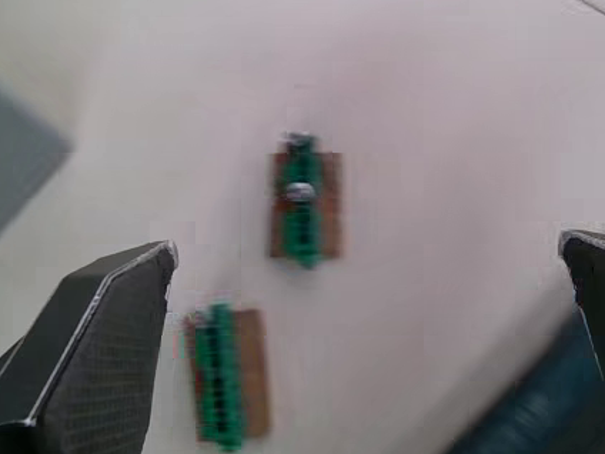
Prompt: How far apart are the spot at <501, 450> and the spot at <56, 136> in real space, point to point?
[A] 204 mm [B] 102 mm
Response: [A]

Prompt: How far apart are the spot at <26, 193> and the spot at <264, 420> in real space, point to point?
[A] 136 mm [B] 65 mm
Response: [A]

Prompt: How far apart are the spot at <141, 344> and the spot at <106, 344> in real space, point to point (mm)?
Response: 15 mm

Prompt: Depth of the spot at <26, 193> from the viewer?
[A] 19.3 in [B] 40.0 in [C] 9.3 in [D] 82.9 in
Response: [C]

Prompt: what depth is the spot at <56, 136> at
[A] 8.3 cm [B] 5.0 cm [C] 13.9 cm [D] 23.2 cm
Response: [D]

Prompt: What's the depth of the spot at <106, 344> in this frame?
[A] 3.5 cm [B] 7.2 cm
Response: [B]

